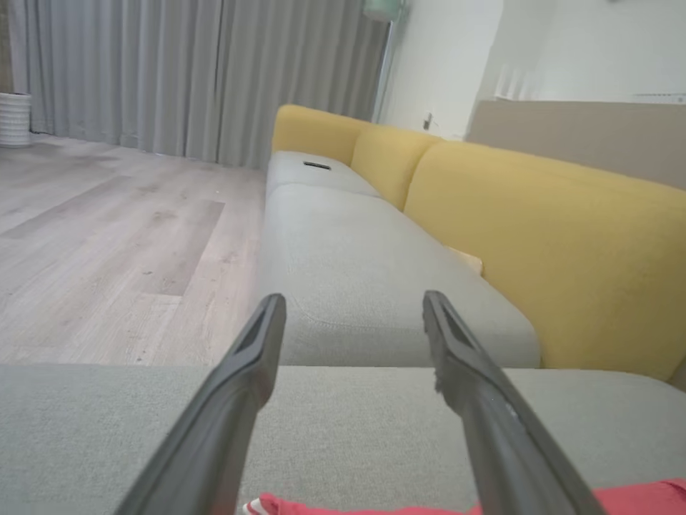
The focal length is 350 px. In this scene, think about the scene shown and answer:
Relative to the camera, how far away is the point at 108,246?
1.398 meters

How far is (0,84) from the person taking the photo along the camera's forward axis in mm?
2356

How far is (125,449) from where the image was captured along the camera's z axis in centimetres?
27.3

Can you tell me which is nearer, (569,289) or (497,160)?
(569,289)

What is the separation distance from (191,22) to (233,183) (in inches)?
58.39

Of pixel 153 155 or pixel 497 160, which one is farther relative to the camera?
pixel 153 155

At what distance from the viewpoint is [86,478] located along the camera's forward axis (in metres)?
0.245

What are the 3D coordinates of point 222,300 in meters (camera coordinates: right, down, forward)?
(-0.412, 0.149, 1.203)

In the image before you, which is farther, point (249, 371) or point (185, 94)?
point (185, 94)

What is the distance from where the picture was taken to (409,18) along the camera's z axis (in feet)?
9.413

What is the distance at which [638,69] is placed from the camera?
1222mm

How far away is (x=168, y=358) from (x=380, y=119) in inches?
117.17

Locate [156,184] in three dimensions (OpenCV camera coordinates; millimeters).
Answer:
(-1235, -486, 2354)

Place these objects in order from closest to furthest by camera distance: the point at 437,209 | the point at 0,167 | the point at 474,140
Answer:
the point at 437,209
the point at 474,140
the point at 0,167

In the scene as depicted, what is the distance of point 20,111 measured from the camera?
2.425 metres

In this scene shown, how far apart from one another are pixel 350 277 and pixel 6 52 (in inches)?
122.39

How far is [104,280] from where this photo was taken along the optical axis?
3.835 feet

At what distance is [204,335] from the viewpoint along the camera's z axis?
1.014 m

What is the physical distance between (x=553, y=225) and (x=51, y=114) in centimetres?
397.0

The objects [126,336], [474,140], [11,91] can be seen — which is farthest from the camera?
[11,91]

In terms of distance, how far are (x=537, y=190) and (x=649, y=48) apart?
87.6cm

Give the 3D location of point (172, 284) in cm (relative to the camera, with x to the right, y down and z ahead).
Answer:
(-59.8, 9.5, 123.3)

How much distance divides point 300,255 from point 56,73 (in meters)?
3.545
